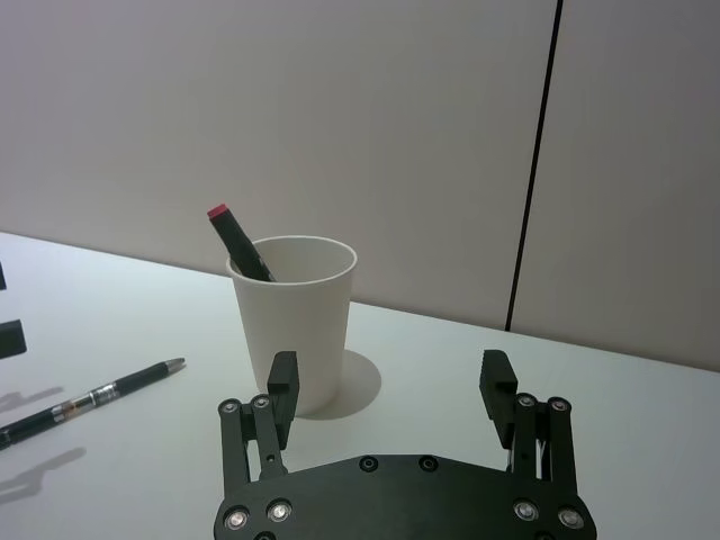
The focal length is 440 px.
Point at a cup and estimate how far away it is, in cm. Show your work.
Pixel: (296, 312)
Endpoints: (241, 316), (346, 331)
Apparent span = sqrt((346 - 241)^2 + (331 - 316)^2) = 106 px
Physical span: about 7.2 cm
Depth = focal length * physical span / apparent span = 440 * 7.2 / 106 = 29.9 cm
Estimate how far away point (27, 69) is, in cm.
54.1
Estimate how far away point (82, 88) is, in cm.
52.3
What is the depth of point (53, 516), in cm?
24.6
